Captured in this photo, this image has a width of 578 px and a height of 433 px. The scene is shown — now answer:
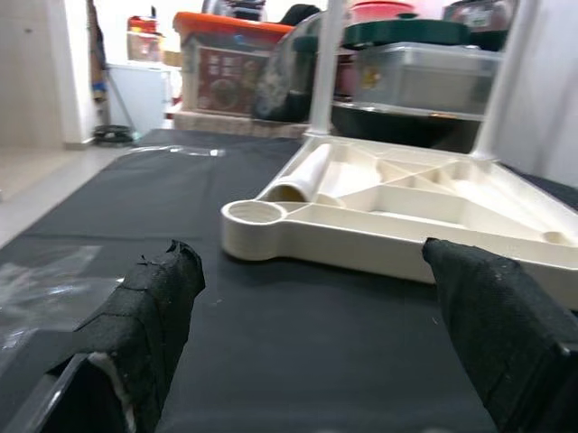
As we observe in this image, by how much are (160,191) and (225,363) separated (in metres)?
0.290

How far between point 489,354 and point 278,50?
118.2cm

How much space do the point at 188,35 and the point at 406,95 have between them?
2.213 feet

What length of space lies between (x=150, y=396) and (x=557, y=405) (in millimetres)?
73

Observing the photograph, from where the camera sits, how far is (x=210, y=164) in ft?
1.883

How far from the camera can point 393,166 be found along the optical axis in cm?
58.0

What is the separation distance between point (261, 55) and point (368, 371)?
43.38 inches

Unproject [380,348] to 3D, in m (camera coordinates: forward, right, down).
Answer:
(0.222, 0.053, 0.080)

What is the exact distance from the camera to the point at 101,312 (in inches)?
2.68

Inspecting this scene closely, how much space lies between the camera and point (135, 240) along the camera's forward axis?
0.319 meters

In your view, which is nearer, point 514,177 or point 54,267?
point 54,267

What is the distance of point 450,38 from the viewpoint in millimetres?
852

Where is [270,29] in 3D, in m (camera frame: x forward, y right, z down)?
(1.105, -0.068, -0.561)

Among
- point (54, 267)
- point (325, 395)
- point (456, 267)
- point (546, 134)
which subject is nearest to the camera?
point (456, 267)

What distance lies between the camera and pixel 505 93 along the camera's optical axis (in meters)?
0.699

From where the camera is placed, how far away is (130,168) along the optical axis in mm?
513

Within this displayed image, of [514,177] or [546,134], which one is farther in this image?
[546,134]

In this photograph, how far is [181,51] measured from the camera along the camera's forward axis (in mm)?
1109

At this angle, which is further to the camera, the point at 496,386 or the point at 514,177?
the point at 514,177

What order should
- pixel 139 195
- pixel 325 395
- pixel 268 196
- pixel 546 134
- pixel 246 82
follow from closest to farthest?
1. pixel 325 395
2. pixel 268 196
3. pixel 139 195
4. pixel 546 134
5. pixel 246 82

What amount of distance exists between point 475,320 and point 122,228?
1.060ft

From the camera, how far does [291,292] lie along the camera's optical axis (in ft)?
0.882

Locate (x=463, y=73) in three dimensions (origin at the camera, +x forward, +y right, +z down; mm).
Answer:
(847, 392, -328)
